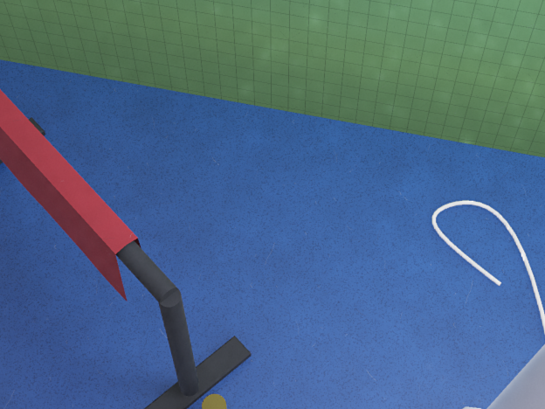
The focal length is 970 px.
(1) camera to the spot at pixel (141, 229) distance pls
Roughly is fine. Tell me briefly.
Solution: I'd say 49 inches.
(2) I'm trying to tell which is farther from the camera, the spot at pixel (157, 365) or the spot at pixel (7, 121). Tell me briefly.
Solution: The spot at pixel (157, 365), by depth.
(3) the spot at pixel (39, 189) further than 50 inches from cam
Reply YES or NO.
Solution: NO
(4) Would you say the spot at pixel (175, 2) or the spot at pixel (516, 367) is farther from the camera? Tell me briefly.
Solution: The spot at pixel (175, 2) sits farther back.
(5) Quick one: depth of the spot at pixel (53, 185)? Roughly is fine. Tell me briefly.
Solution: Looks like 38 inches.
